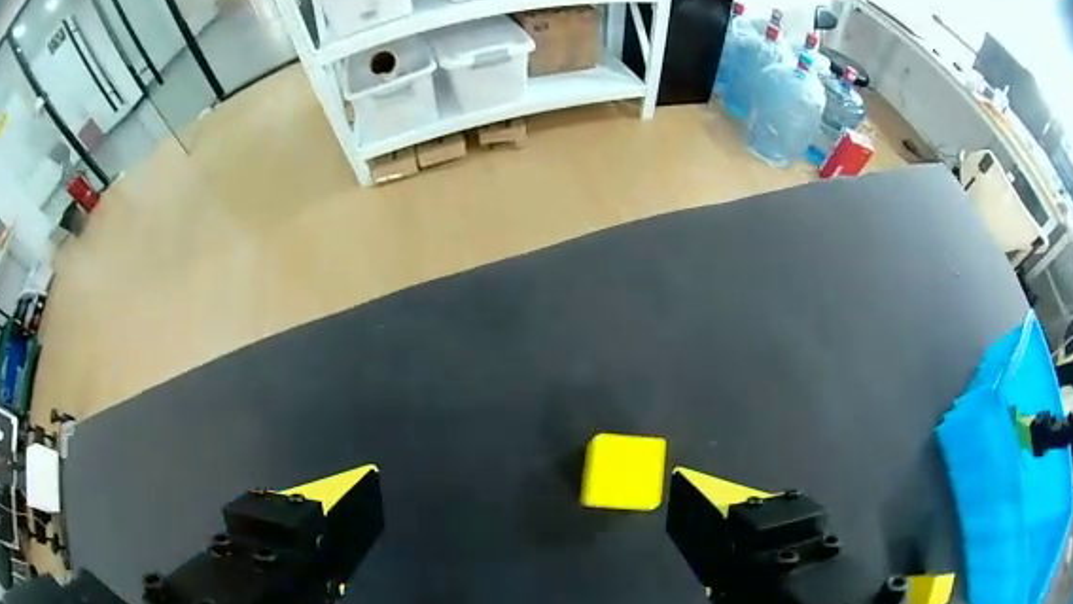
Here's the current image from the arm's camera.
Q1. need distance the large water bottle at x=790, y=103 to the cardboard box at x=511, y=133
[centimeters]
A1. ~102.7 centimetres

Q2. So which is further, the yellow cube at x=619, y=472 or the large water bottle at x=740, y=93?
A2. The large water bottle

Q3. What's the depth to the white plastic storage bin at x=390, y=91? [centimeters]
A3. ~102.0 centimetres

